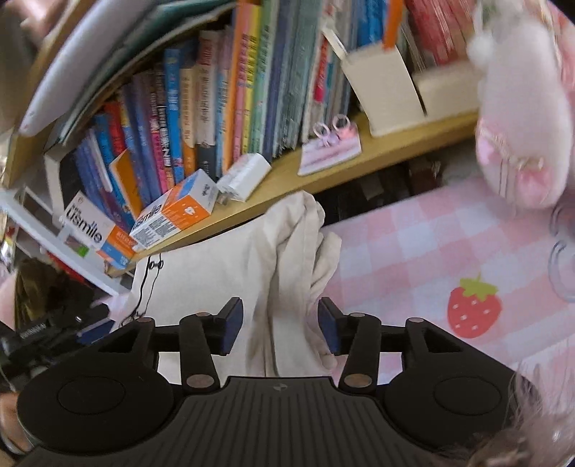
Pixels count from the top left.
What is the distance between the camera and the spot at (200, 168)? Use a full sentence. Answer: From the lens, the spot at (200, 168) is about 32.5 centimetres away.
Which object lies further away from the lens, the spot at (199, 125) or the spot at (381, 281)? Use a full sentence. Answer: Looking at the spot at (199, 125) and the spot at (381, 281), the one further back is the spot at (199, 125).
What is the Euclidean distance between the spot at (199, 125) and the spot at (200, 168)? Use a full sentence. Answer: The real-world distance between the spot at (199, 125) and the spot at (200, 168) is approximately 5.8 centimetres.
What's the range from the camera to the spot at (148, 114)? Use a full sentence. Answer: Along the camera's viewing axis, the spot at (148, 114) is 26.3 centimetres out.
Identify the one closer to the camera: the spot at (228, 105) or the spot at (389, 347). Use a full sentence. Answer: Between the spot at (228, 105) and the spot at (389, 347), the one closer to the camera is the spot at (389, 347).
